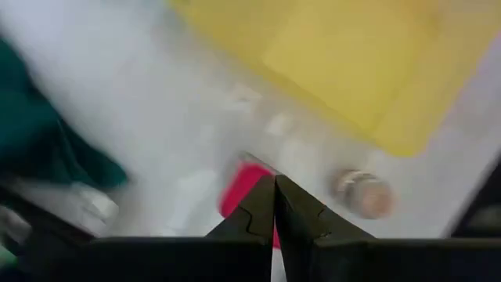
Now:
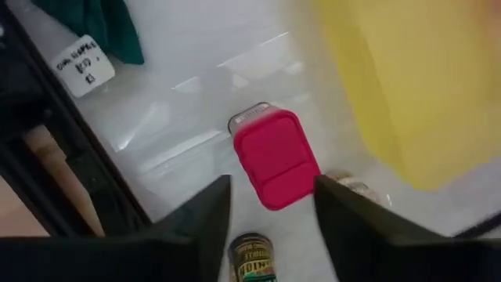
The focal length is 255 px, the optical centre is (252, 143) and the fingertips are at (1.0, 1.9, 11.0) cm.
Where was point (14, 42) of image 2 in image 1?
[35, 220]
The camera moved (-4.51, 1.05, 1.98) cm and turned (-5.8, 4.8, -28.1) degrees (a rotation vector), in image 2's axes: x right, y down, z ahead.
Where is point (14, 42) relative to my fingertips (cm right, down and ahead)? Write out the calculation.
Match in image 1: (35, 220)
Lens distortion: too large to triangulate
Depth by eye ≈ 19.7 cm
Right of the camera ≈ -18.6 cm
Down from the camera ≈ -7.9 cm
Offset = (right, down, depth) - fingertips = (-18.6, -7.9, 19.7) - (1.0, 1.9, 11.0) = (-19.6, -9.8, 8.7) cm
If I closed now, would that point be between the fingertips? no
